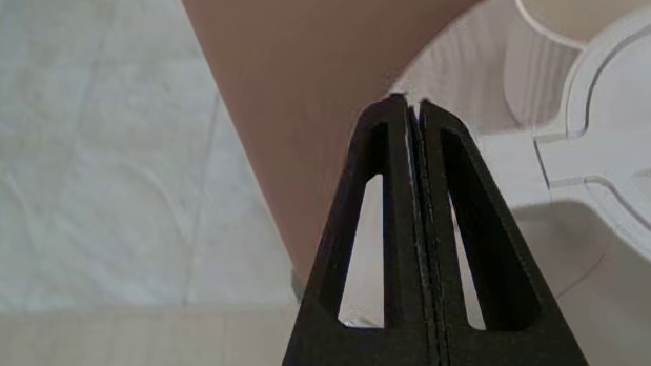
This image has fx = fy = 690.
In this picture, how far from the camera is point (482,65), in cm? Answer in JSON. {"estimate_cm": 47.2}
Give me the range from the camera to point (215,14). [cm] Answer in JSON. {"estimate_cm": 63.2}
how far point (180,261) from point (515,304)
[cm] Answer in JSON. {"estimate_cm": 121.1}
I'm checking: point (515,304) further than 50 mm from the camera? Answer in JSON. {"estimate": true}
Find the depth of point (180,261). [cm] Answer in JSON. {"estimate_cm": 126.6}
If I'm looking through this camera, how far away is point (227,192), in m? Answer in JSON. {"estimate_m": 1.325}
